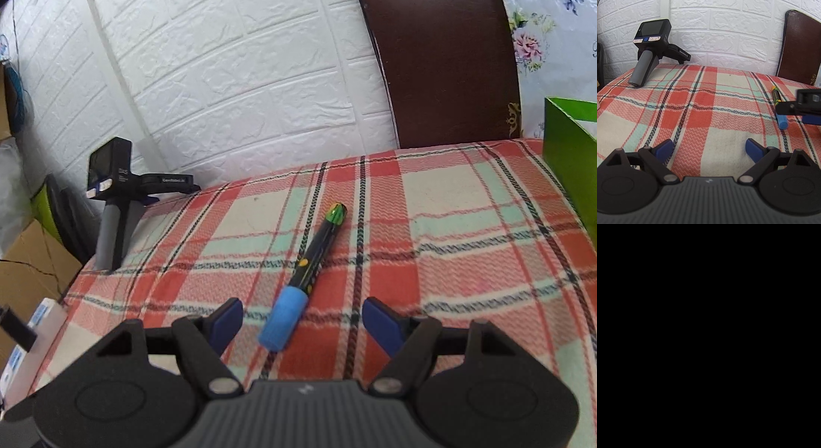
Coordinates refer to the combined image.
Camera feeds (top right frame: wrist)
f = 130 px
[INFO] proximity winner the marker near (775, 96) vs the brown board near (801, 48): marker
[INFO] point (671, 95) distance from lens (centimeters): 21.3
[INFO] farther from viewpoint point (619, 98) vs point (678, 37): point (678, 37)
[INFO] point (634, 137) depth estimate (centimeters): 14.3
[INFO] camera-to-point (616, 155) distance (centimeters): 7.3
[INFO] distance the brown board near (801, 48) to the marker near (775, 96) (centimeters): 24.6
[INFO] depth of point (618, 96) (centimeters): 20.2
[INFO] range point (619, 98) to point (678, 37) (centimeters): 25.5
